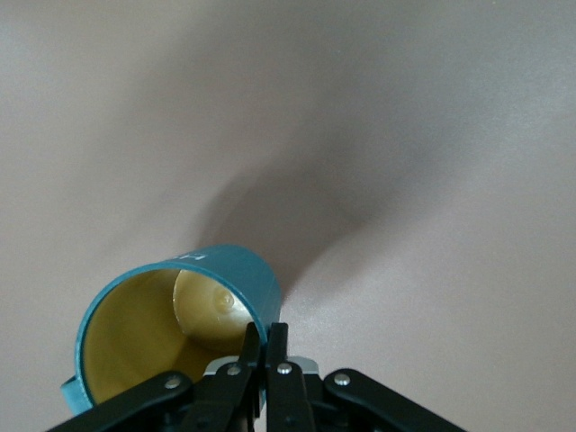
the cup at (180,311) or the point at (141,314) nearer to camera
That's the point at (141,314).
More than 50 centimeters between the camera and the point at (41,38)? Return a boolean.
False
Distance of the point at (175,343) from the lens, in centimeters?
About 20.9 centimeters.
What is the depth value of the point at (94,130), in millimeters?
Depth: 261 millimeters.
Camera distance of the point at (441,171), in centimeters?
Looks like 24.3 centimeters.
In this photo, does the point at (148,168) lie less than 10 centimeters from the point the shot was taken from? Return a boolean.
False
